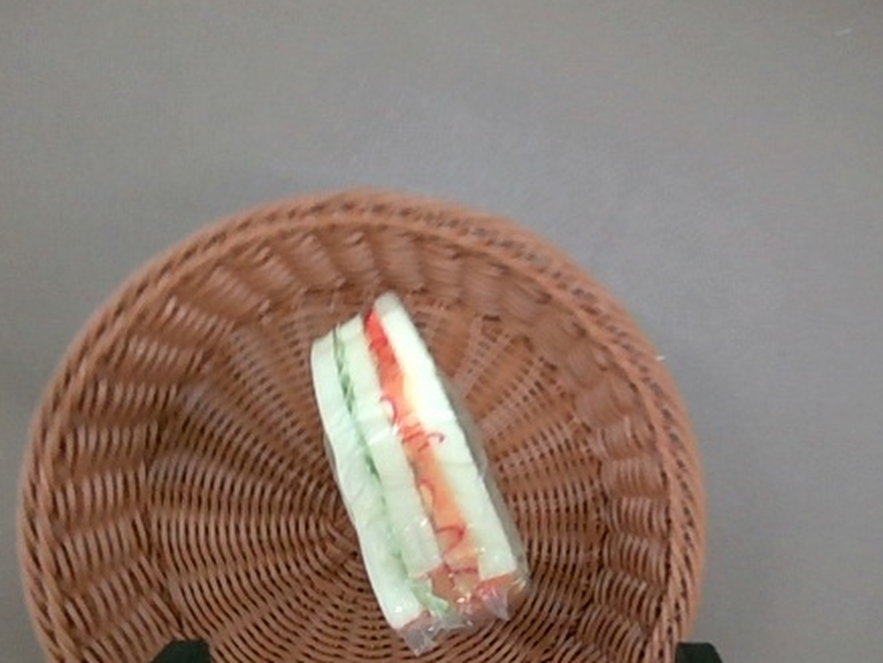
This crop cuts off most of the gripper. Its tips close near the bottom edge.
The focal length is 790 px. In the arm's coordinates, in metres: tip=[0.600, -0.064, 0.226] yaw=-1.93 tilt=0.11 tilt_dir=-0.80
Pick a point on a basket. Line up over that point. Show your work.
Basket: at (156, 516)
Where the gripper would land: (454, 540)
Offset right in the image: about -0.143 m
Offset up in the image: about -0.013 m (measured in the arm's xy plane; from this camera angle, the point appears above the landing spot)
Image right, in the arm's axes = (cos(yaw), sin(yaw)) = (cos(-1.93), sin(-1.93)) = (-0.352, -0.936)
Image up, in the arm's axes = (-sin(yaw), cos(yaw)) = (0.936, -0.352)
Move = offset right * image right + offset up * image up = -0.143 * (-0.352, -0.936) + (-0.013) * (0.936, -0.352) = (0.038, 0.138) m
Target = tip + move = (0.600, -0.064) + (0.038, 0.138) = (0.638, 0.074) m
Distance to move = sqrt(0.038^2 + 0.138^2) = 0.143 m
Lined up before moving (within 0.02 m)? 0.143 >= 0.02, so no
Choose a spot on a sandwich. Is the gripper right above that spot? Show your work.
Sandwich: at (413, 480)
Where the gripper would land: (454, 540)
Offset right in the image: about -0.015 m
Offset up in the image: about 0.018 m
Image right, in the arm's axes = (cos(yaw), sin(yaw)) = (cos(-1.93), sin(-1.93)) = (-0.352, -0.936)
Image up, in the arm's axes = (-sin(yaw), cos(yaw)) = (0.936, -0.352)
Move = offset right * image right + offset up * image up = -0.015 * (-0.352, -0.936) + 0.018 * (0.936, -0.352) = (0.022, 0.008) m
Target = tip + move = (0.600, -0.064) + (0.022, 0.008) = (0.622, -0.056) m
Distance to move = sqrt(0.022^2 + 0.008^2) = 0.023 m
Lined up (within 0.02 m)? 0.023 >= 0.02, so no
